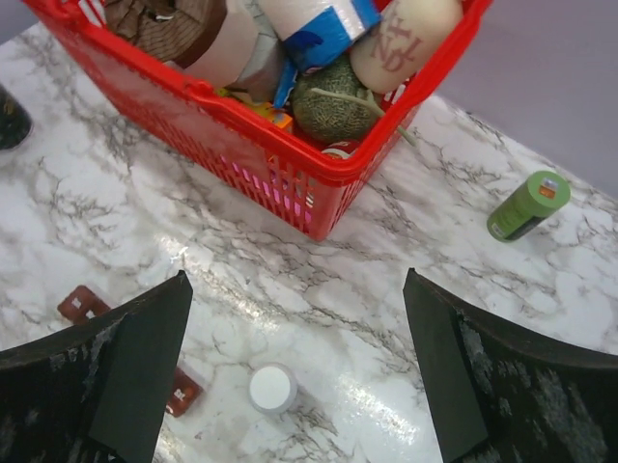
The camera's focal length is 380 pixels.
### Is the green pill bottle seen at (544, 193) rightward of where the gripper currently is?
yes

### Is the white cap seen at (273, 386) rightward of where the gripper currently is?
no

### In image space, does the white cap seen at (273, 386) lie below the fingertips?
yes

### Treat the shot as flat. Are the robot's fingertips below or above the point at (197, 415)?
above

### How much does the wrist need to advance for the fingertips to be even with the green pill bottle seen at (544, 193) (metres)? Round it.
0.23 metres

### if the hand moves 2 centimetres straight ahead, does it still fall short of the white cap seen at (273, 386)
yes

